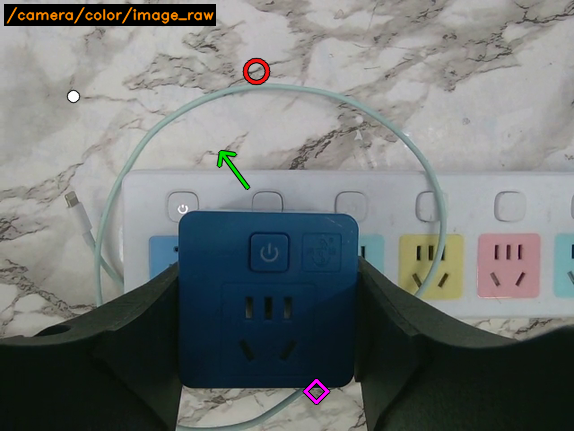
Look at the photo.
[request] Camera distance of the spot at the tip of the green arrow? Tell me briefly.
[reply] Maybe 203 mm.
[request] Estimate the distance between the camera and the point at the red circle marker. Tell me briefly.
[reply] I'd say 202 mm.
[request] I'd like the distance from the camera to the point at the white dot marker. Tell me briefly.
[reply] 198 mm from the camera.
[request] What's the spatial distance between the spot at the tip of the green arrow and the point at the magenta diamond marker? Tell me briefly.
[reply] About 154 mm, straight-line.
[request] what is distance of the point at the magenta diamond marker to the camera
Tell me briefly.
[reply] Approximately 213 mm.
